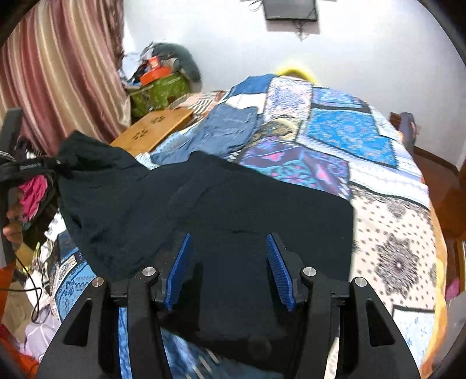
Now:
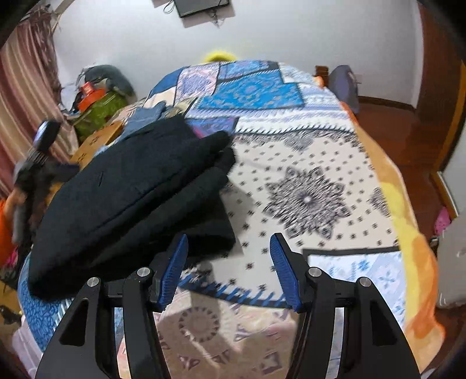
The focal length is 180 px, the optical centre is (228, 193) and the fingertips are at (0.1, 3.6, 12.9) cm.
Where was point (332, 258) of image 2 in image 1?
[404, 312]
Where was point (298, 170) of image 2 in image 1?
[396, 239]
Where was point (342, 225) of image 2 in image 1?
[413, 289]
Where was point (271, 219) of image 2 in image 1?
[378, 278]
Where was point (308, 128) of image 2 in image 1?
[403, 198]
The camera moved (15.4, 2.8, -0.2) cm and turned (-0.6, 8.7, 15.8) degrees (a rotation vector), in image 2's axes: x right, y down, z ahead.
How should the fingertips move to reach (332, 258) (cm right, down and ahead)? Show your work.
Same point in image 1: (404, 312)
Lens distortion: too large to triangulate
Depth ~ 14.8 cm
Right of the camera ~ 10.3 cm
Down from the camera ~ 6.4 cm
From the fingertips = (right, down, depth) - fingertips = (10.3, 6.4, 14.8) - (0.1, 3.6, 12.9) = (10.2, 2.8, 1.9) cm
Would closing now pinch that exact spot? no
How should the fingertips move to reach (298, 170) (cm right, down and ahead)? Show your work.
Same point in image 1: (396, 239)
Lens distortion: too large to triangulate
Depth ~ 23.0 cm
Right of the camera ~ 9.5 cm
Down from the camera ~ -3.1 cm
From the fingertips = (right, down, depth) - fingertips = (9.5, -3.1, 23.0) - (0.1, 3.6, 12.9) = (9.4, -6.7, 10.1) cm
Would closing now pinch that exact spot? no
